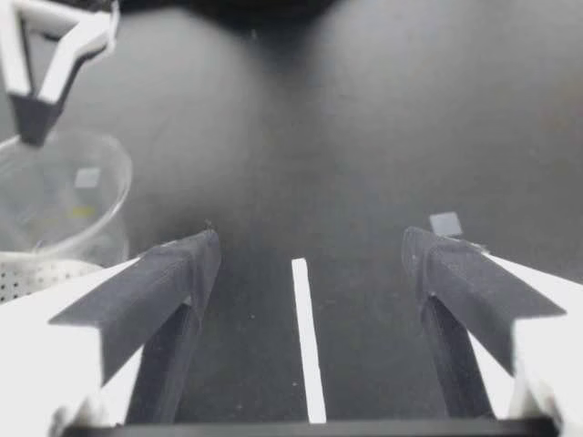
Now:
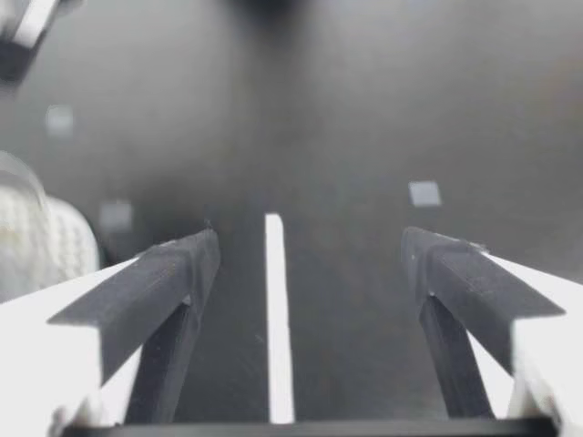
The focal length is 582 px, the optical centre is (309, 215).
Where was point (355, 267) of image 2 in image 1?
[381, 303]
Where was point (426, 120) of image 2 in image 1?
[442, 150]
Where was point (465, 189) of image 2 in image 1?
[486, 217]
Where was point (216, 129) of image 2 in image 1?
[239, 176]
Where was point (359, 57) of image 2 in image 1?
[372, 92]
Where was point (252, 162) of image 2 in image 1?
[275, 206]
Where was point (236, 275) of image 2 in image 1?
[266, 319]
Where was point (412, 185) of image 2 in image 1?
[432, 217]
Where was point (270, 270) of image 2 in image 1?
[298, 312]
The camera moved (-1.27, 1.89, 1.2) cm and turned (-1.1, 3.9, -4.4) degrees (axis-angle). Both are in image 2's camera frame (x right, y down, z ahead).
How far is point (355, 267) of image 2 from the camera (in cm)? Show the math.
In image 1: (381, 303)
Lens distortion: small
With the camera's turn undone = (381, 303) rotated by (1.1, -3.9, 4.4) degrees = (334, 295)
Parallax in y = 295 - 267 = 28 px
Pixels from centre = 295 - 215 = 80 px
Depth = (focal length * move down - pixels from centre * move ahead) / parallax = (582 * 1.89 - 80 * 1.2) / 28 = (1099.98 - 96) / 28 = 1003.98 / 28 = 35.9 cm
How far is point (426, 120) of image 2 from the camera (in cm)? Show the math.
In image 1: (442, 150)
Lens distortion: small
With the camera's turn undone = (442, 150) rotated by (1.1, -3.9, 4.4) degrees = (406, 148)
Parallax in y = 148 - 120 = 28 px
Pixels from centre = 148 - 215 = -67 px
Depth = (focal length * move down - pixels from centre * move ahead) / parallax = (582 * 1.89 - (-67) * 1.2) / 28 = (1099.98 - (-80.4)) / 28 = 1180.38 / 28 = 42.2 cm
